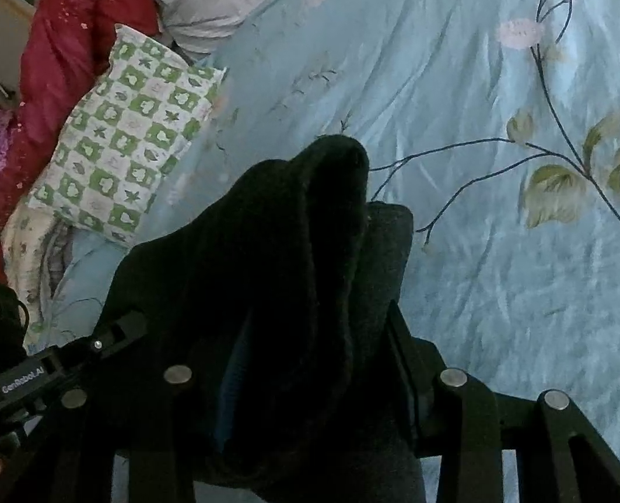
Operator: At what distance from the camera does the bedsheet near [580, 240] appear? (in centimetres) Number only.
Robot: 11.4
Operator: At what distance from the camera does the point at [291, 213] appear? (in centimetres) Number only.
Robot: 10.5
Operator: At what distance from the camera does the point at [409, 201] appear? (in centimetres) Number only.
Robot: 18.9
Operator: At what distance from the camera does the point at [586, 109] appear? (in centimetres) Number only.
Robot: 12.2
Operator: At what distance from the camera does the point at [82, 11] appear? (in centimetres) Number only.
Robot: 40.8
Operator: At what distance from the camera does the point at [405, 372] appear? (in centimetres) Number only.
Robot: 8.3
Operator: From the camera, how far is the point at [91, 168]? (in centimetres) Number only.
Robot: 48.0
